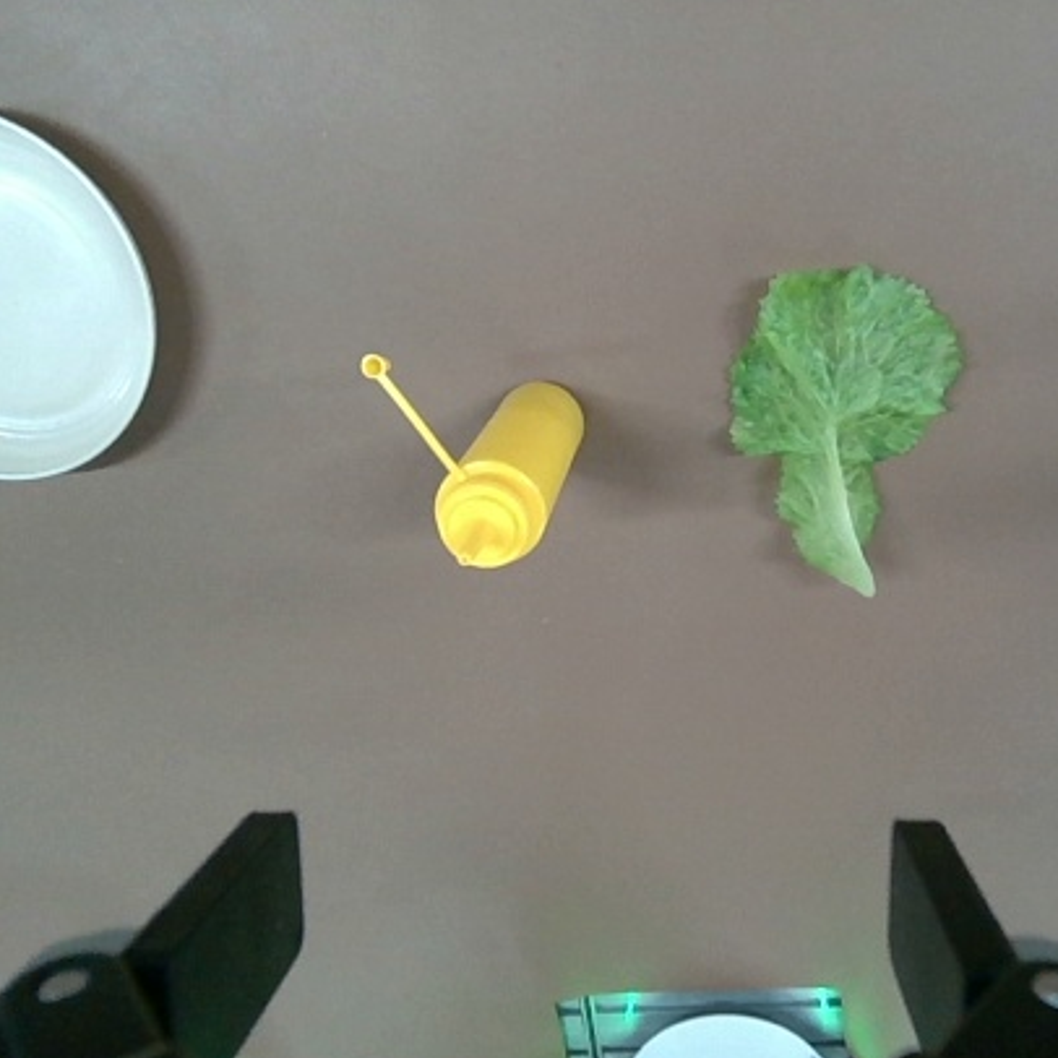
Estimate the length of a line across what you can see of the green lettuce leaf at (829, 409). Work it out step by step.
Actual size ≈ 13.8 cm
Edges: (787, 519), (883, 274)
Size in pixels = √((883 − 787)² + (519 − 274)²) = 263 px
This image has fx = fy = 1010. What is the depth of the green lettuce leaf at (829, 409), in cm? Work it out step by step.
Depth = focal length × actual size / size in pixels = 1010 × 13.8 / 263 = 53.0 cm
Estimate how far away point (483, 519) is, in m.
0.411
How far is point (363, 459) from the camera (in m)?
0.571
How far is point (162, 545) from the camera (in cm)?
59.6
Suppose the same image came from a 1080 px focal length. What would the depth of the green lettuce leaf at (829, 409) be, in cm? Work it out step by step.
Depth = focal length × actual size / size in pixels = 1080 × 13.8 / 263 = 56.7 cm
